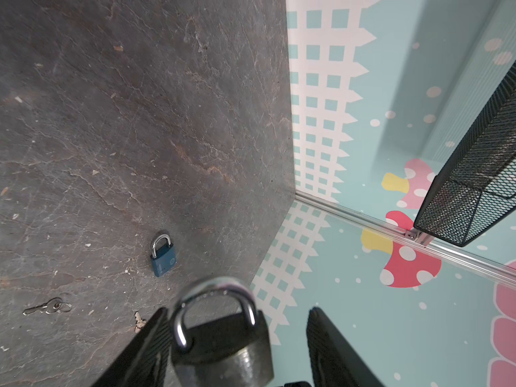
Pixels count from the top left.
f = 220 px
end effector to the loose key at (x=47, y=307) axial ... 9.5 cm
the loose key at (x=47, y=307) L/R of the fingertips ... left
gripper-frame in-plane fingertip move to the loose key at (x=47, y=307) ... 19.0 cm left; 11.0 cm down
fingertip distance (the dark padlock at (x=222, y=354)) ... 2.6 cm
